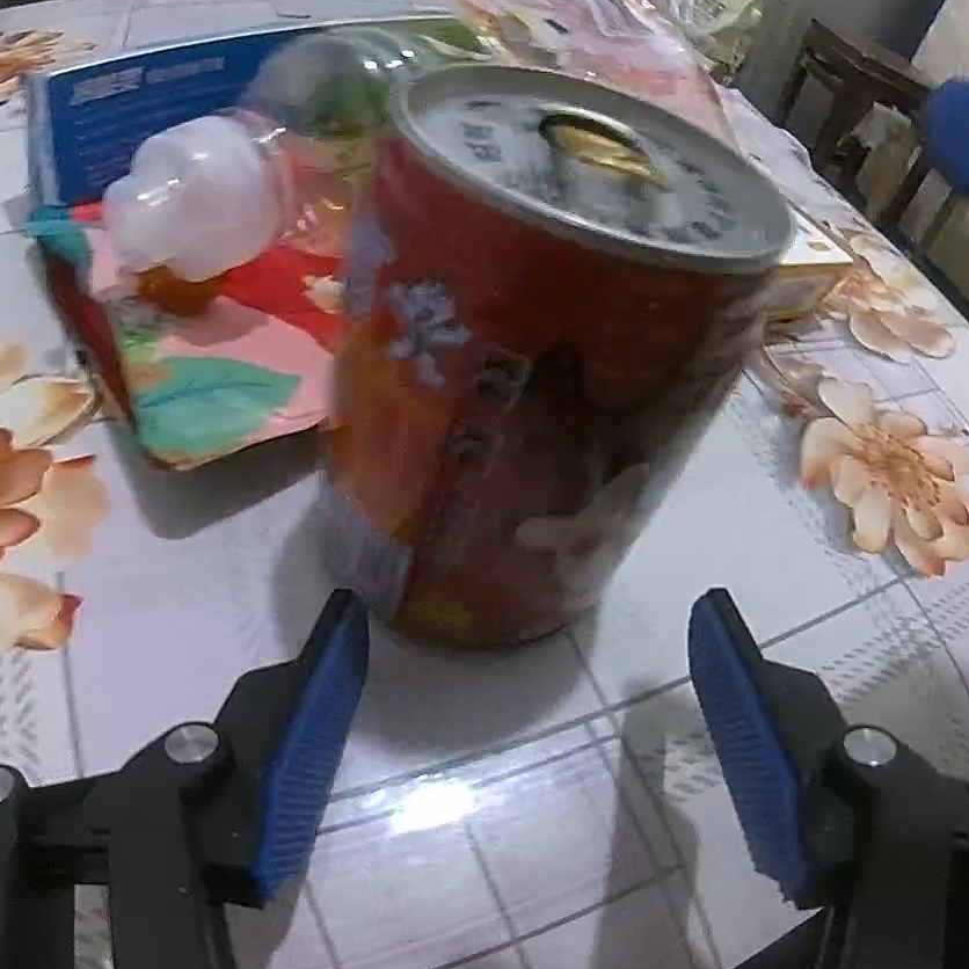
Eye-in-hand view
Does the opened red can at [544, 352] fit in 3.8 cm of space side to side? no
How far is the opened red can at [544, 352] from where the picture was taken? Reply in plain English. From the lens, the opened red can at [544, 352] is about 8.7 cm away.
